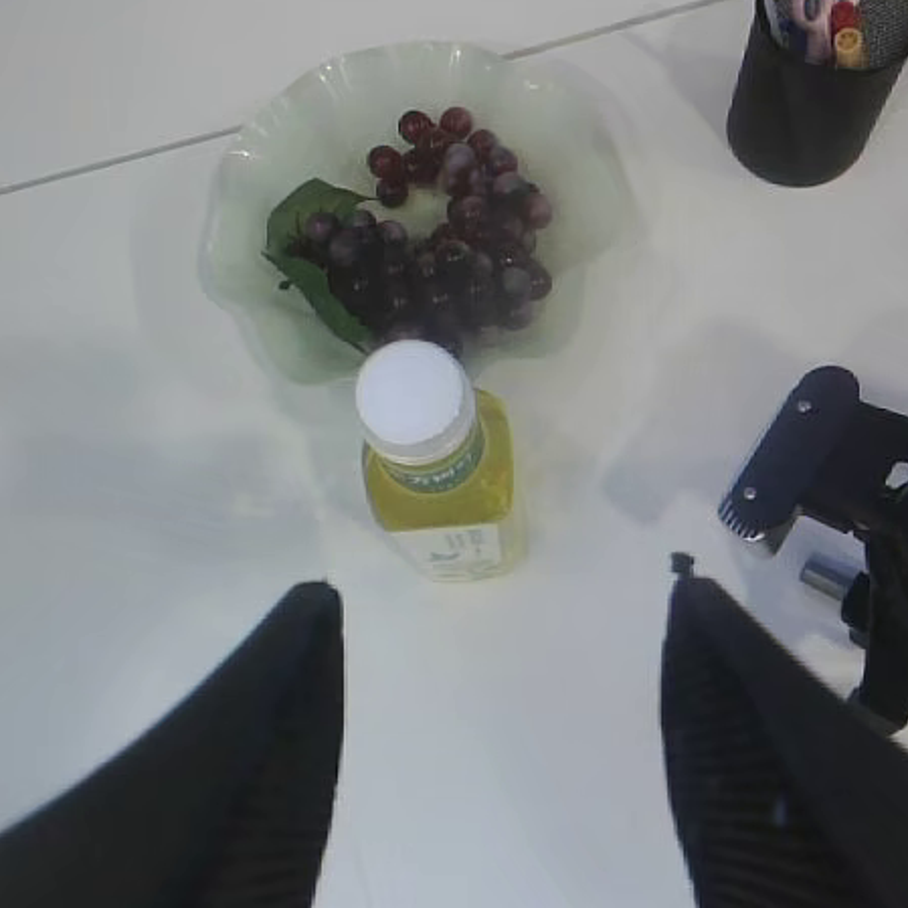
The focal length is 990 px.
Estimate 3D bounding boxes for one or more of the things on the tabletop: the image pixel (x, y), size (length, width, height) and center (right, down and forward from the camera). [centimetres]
yellow bottle with white cap: [437, 460], [5.7, 4.9, 20.4], [-0.1, 1.7, 42.6] cm
pale green bowl: [324, 124], [23.4, 19.4, 5.3], [-2.1, -13.3, 55.6] cm

